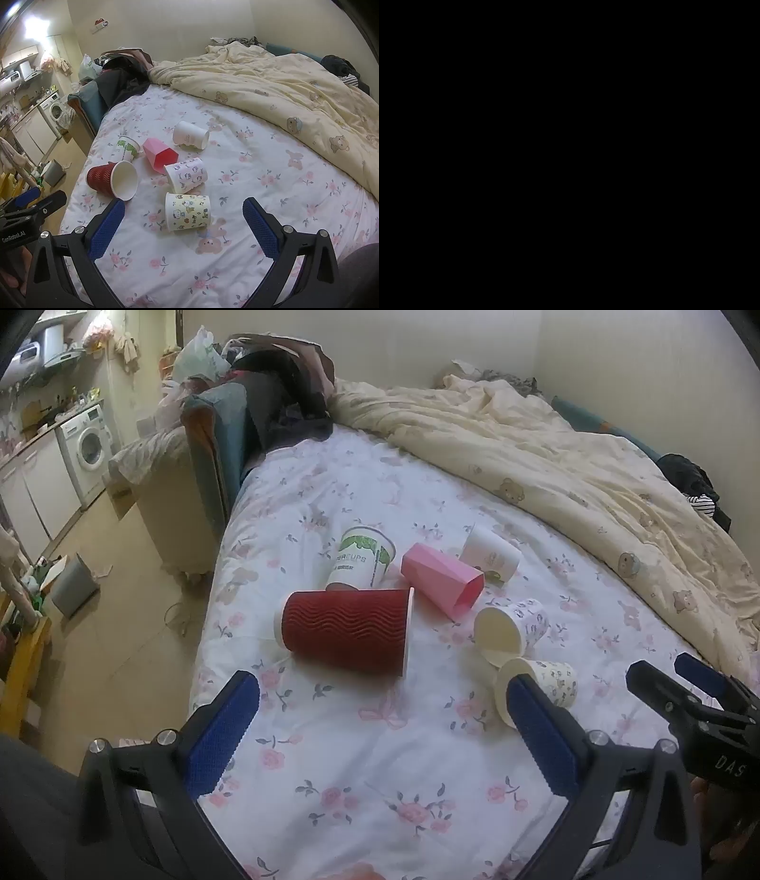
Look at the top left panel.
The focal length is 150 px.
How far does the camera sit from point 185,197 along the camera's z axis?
23.1 cm

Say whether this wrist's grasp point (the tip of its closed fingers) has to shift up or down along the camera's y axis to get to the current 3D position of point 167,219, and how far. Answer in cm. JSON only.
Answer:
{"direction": "down", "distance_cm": 5.7}

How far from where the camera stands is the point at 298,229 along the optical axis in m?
0.178

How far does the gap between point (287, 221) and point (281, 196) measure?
5.5 cm

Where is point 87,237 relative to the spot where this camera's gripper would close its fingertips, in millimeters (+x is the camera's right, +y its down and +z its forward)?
(-54, 7, -71)

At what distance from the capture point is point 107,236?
7.5cm

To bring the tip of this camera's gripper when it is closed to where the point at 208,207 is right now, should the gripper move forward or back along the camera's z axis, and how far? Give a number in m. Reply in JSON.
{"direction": "forward", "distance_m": 0.090}

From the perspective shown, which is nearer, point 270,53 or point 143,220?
point 143,220

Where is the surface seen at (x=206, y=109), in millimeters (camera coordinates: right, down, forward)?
(89, -181, 532)

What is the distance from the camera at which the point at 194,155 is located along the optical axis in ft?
1.227

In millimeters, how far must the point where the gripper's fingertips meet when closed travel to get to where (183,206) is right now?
97

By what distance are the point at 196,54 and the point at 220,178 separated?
1528mm

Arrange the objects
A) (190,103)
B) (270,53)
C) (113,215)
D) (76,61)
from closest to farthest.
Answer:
(113,215) → (190,103) → (270,53) → (76,61)

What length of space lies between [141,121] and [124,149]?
232mm

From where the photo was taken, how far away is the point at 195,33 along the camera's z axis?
1.149m

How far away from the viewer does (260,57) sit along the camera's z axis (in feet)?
2.434

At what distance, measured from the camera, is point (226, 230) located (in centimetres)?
22.8

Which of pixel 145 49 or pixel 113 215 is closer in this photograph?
pixel 113 215

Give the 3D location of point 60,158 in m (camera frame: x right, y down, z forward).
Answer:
(-1.667, 0.013, 1.458)

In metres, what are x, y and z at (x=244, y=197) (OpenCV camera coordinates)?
(0.120, 0.081, 0.265)

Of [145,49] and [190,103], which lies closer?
[190,103]

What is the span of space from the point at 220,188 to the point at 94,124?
1.958 feet

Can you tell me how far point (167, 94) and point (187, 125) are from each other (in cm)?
42.3

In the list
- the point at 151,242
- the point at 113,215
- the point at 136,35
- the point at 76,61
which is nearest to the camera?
the point at 113,215

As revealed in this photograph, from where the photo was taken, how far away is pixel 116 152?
0.353 metres

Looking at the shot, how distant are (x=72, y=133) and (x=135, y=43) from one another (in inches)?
45.82

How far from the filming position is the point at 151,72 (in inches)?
35.11
